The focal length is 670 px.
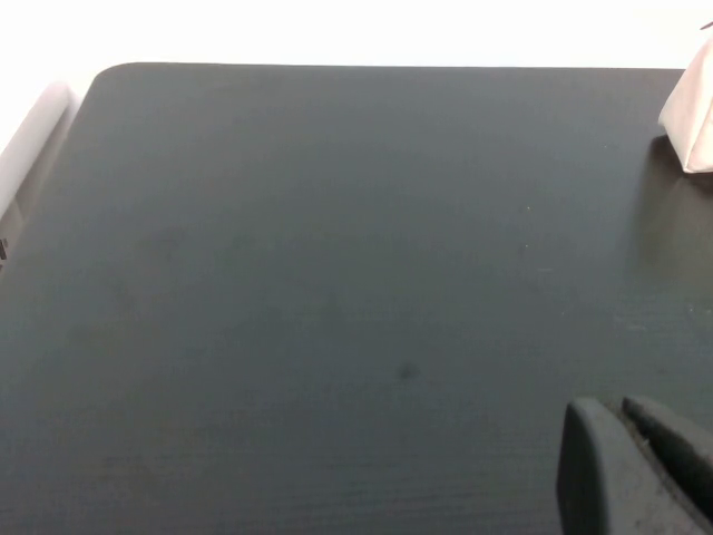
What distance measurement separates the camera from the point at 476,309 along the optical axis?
0.34m

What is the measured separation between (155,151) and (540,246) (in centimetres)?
25.4

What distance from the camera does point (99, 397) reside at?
0.965 feet

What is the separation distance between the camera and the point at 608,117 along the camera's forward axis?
0.50 m

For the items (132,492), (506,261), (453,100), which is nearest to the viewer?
(132,492)

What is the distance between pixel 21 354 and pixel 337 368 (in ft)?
0.47

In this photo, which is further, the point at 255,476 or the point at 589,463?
the point at 255,476

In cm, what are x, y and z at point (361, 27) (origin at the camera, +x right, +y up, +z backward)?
(0.8, 20.5, -55.5)

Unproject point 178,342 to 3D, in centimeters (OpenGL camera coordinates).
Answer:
(-8.2, -3.1, -31.9)

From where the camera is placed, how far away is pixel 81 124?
0.47 m

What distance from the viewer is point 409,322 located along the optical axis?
13.13 inches

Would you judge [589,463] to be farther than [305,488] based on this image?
No

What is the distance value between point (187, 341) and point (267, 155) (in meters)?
0.17

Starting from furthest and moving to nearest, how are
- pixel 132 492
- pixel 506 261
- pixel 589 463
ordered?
pixel 506 261 > pixel 132 492 > pixel 589 463

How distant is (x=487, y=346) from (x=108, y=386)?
0.574 ft

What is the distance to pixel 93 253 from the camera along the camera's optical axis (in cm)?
36.5

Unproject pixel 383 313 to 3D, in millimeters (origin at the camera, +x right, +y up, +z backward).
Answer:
(16, -19, -338)

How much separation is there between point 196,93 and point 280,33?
0.09m

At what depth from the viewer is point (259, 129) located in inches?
18.59

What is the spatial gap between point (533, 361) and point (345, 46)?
34.9cm

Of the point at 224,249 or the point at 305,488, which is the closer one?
the point at 305,488

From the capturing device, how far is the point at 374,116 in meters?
0.49

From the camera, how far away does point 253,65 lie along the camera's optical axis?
55.2 cm
